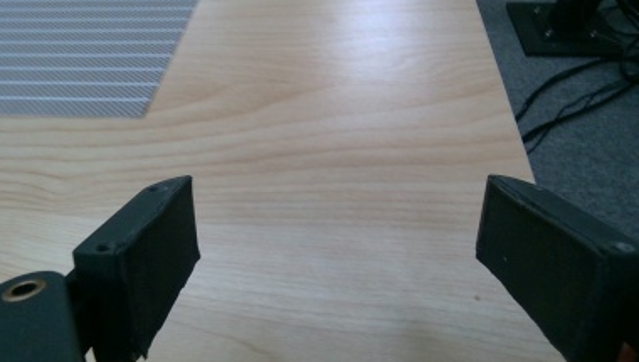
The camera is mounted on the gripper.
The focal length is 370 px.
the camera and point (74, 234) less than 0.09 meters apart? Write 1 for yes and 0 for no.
0

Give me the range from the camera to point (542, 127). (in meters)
1.017 meters

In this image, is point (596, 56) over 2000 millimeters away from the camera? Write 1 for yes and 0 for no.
0

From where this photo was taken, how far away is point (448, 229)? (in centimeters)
14.6 centimeters

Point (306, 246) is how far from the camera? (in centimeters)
14.4 centimeters

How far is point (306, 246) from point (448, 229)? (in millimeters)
56 millimeters

